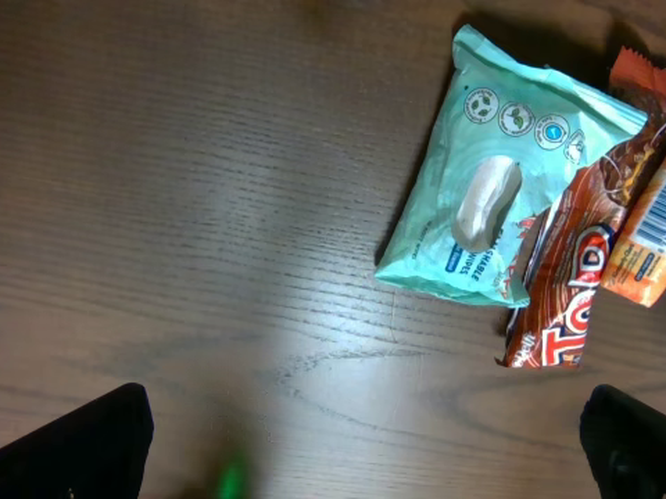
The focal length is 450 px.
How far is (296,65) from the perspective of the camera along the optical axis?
20.2 cm

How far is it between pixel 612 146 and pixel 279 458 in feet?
0.952

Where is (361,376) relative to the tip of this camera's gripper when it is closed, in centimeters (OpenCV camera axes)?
(1.3, 4.8, 19.4)

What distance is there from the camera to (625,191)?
197 mm

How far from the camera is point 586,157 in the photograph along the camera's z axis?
0.178 m

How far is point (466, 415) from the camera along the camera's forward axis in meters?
0.303

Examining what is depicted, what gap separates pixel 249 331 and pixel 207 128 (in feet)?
0.398

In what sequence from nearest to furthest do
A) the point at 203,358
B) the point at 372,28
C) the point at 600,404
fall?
1. the point at 600,404
2. the point at 372,28
3. the point at 203,358

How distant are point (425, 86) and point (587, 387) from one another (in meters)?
0.227

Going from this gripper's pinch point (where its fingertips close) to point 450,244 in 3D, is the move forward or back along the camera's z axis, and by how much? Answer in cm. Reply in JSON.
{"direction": "forward", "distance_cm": 10.7}

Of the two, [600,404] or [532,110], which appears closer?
[600,404]

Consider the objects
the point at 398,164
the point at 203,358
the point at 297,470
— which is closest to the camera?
the point at 398,164

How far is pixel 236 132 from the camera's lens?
0.218 m

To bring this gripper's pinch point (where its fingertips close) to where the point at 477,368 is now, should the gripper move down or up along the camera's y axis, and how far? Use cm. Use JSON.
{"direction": "down", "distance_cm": 4.2}

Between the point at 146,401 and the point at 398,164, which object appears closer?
the point at 146,401

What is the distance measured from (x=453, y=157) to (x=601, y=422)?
13.0cm

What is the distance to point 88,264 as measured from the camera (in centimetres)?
25.5

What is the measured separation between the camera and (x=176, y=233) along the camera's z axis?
24.4cm

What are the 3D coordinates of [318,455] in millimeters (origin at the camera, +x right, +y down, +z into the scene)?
(-10, 149, 326)

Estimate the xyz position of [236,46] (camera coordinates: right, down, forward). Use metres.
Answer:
(-0.042, -0.089, 0.200)

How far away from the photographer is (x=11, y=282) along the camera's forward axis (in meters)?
0.262

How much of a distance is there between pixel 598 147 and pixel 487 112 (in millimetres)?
48

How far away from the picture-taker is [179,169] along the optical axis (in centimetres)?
22.7

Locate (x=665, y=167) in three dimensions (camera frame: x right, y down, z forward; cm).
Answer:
(15.1, -3.7, 19.2)

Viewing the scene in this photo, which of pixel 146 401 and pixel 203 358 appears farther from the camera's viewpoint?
pixel 203 358

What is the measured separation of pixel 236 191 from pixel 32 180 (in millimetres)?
101

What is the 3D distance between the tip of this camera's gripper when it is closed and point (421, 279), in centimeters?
13.7
